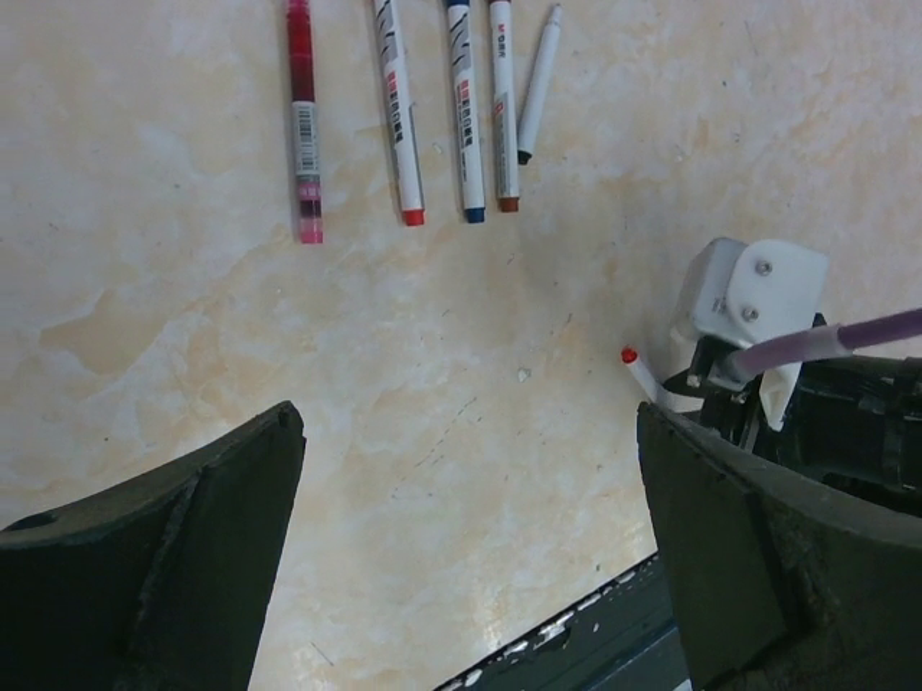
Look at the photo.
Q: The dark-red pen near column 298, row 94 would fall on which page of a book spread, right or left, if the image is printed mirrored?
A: right
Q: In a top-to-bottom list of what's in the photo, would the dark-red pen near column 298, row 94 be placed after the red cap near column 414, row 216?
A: no
